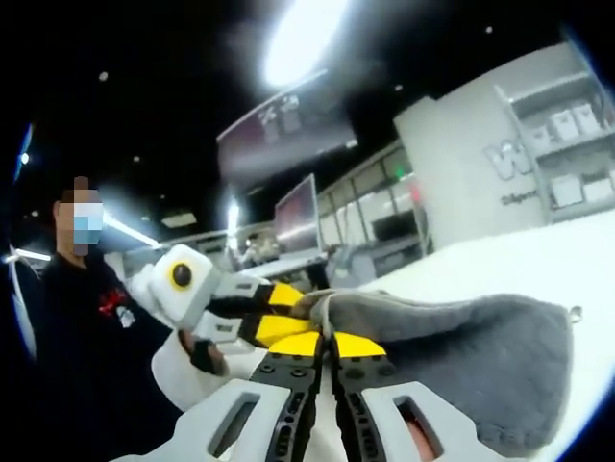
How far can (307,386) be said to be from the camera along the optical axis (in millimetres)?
64

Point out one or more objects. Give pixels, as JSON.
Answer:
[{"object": "grey towel", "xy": [481, 357]}, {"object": "white table", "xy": [538, 259]}]

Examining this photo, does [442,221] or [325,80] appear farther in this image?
[442,221]

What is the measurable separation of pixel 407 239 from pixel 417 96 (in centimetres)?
212.5

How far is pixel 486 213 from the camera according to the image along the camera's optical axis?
1.938 metres

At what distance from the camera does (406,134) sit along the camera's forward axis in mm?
2528

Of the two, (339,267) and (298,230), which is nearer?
(298,230)

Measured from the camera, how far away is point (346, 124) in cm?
55.2

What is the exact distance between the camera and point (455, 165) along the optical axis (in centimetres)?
212.6

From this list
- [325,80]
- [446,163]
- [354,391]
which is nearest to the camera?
[354,391]

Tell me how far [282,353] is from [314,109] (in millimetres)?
705

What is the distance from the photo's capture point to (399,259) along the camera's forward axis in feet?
7.874

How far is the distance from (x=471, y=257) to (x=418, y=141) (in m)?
2.511

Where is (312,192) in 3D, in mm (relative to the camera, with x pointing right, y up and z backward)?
(-26, 140, -598)

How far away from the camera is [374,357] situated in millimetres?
82

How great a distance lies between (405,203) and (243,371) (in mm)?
3933

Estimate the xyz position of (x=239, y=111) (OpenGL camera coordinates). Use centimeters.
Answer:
(-107.3, 168.8, -213.4)

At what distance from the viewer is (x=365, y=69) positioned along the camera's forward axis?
1.780 m
